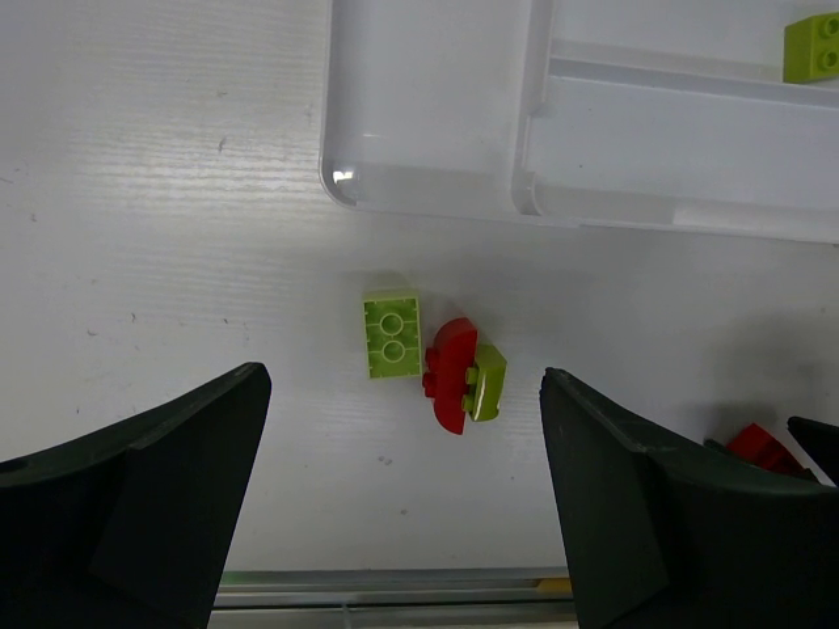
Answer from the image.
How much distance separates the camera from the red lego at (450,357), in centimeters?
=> 28.6 cm
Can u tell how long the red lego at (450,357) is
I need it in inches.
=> 2.4 in
